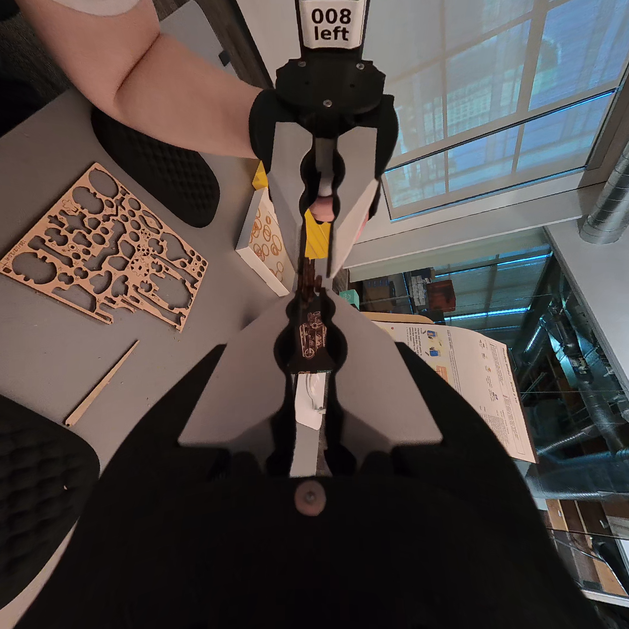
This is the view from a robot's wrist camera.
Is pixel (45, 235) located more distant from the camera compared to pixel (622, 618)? No
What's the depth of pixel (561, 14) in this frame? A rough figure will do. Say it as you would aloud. One hundred ninety-five centimetres
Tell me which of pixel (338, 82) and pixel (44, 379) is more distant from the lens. Pixel (44, 379)
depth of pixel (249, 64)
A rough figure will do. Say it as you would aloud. Two hundred eleven centimetres
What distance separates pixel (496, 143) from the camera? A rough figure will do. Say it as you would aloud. Two hundred seventy-one centimetres
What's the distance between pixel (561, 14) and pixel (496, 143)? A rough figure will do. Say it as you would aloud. Eighty-nine centimetres
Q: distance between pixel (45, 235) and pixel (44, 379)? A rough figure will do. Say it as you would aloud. Fourteen centimetres
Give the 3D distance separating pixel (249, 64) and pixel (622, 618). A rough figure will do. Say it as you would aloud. Six hundred forty centimetres
